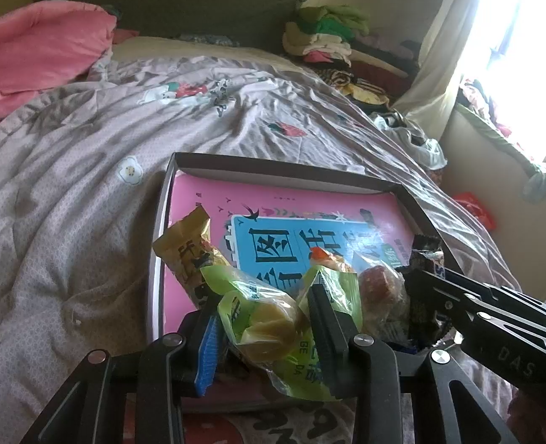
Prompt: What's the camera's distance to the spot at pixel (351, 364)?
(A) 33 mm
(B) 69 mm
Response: B

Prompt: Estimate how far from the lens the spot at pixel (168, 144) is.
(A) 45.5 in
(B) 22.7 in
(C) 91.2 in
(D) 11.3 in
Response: D

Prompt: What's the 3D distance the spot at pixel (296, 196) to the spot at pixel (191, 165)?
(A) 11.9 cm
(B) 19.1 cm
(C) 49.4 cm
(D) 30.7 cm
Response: A

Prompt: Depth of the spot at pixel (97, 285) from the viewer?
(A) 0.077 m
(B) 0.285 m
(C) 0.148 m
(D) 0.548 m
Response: C

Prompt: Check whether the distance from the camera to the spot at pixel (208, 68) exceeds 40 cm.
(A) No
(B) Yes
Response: B

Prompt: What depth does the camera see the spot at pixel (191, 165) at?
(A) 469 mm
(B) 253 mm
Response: B

